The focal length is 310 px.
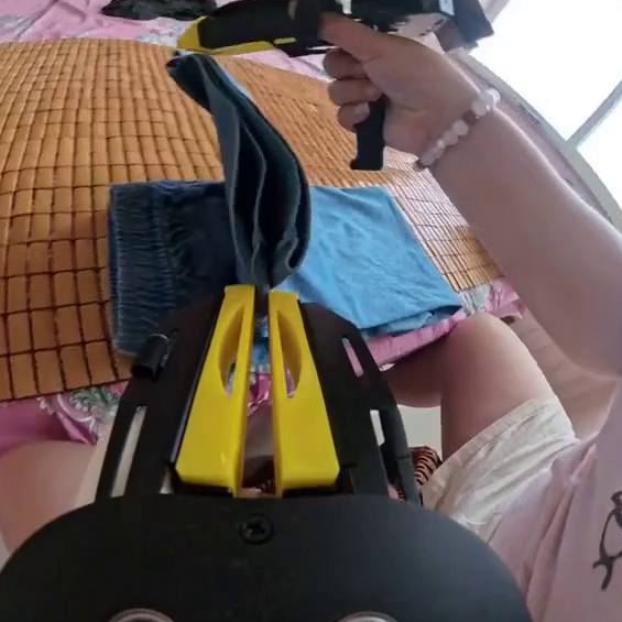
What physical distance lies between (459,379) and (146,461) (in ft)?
1.92

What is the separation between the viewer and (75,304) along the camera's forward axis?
10.71 inches

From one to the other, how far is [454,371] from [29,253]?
701 millimetres

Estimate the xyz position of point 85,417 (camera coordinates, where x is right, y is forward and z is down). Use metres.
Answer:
(-0.220, 0.249, 0.112)

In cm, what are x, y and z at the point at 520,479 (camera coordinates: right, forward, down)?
(26.4, 31.2, 20.9)

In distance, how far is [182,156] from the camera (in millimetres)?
449

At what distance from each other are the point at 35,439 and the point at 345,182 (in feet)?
2.30

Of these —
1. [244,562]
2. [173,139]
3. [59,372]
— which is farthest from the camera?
[173,139]

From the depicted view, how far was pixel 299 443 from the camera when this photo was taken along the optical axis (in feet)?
0.23

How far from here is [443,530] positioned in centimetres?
5.1

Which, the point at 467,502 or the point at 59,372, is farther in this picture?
the point at 467,502

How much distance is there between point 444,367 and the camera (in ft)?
2.02

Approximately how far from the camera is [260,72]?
79.4 cm

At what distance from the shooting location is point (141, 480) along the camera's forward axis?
2.19 inches

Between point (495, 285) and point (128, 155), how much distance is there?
944 millimetres

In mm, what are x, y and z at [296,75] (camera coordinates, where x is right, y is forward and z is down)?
(-27, 914, -834)

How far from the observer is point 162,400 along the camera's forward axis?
0.07m

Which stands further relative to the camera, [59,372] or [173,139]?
[173,139]

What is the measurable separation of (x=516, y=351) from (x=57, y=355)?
685 millimetres

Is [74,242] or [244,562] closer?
[244,562]

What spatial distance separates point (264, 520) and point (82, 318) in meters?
0.32

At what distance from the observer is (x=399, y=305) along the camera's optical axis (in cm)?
52.7

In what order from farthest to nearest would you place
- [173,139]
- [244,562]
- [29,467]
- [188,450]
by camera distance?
[173,139] > [29,467] > [188,450] > [244,562]
